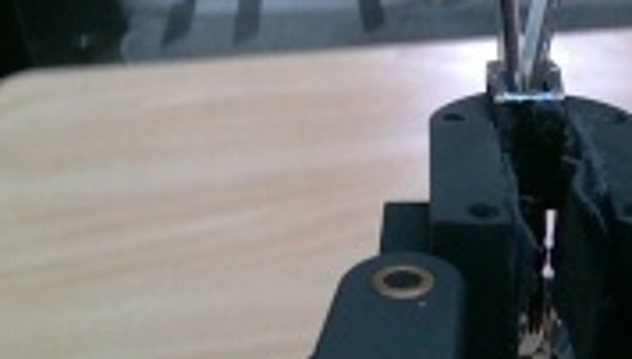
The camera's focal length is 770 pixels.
Input: Is point <573, 44> further away from the camera than point <118, 229>? True or false?
Output: true
Input: Is point <140, 328> further away from the camera than point <101, 165>? True or false?
Output: false
Input: Depth to point <292, 90>, please. Answer in a sentence.
Output: It's 39.1 cm away.
Input: how far away is point <62, 101> from the camera in this shot
Tell me briefly.
Output: 39.9 cm, roughly.
Input: Distance of point <424, 119> from the lens? Answer in a sentence.
Output: Its depth is about 36.8 cm.
